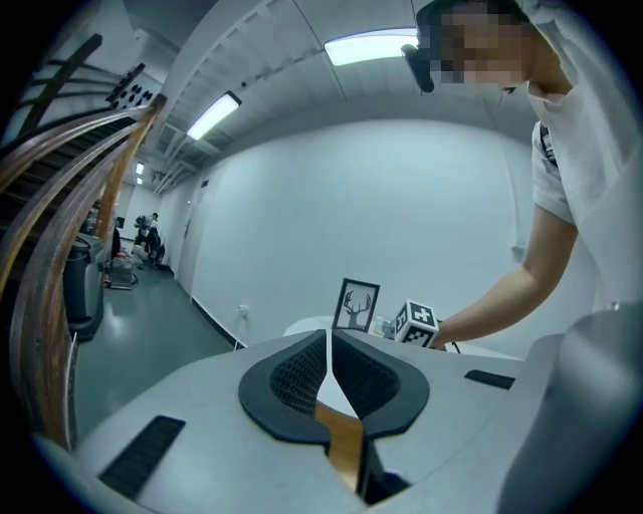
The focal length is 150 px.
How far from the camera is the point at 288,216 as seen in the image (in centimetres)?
111.0

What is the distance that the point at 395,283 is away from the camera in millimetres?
760

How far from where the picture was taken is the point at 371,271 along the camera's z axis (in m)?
0.820

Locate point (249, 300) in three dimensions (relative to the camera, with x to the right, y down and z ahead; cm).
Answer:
(-64.0, 37.5, 115.9)

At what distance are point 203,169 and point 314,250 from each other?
10.402ft

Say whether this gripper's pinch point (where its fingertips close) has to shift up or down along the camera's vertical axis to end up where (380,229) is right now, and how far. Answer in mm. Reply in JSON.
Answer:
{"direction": "up", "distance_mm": 204}

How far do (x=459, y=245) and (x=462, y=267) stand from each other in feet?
0.382

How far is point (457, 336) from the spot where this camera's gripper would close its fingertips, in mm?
310

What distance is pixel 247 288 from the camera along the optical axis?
1186 millimetres

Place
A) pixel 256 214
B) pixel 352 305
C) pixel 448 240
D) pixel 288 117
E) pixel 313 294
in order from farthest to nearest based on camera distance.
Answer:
pixel 288 117, pixel 256 214, pixel 313 294, pixel 448 240, pixel 352 305

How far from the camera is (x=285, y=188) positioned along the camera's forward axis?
3.848ft

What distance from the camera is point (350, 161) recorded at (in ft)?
3.194

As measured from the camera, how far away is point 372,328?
0.589 metres

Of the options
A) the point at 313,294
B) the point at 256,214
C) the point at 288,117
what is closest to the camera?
the point at 313,294

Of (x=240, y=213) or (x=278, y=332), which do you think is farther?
(x=240, y=213)

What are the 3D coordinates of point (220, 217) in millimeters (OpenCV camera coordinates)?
(-1252, -455, 1555)

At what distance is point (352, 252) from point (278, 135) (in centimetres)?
157.5

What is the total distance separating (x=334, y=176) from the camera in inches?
39.57

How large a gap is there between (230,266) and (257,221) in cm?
52.6

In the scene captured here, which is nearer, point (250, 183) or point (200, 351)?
point (200, 351)

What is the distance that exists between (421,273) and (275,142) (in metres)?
1.816

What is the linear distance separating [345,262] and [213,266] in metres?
1.496

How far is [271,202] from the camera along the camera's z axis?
47.74 inches

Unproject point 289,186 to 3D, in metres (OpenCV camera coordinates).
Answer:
(-0.300, -0.569, 1.157)

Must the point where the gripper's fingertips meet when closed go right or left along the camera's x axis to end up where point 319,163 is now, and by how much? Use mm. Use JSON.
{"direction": "left", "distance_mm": 60}

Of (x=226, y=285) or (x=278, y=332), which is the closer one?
(x=278, y=332)

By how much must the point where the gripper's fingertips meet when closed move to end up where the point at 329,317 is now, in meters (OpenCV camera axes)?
(0.003, 0.222, 0.534)
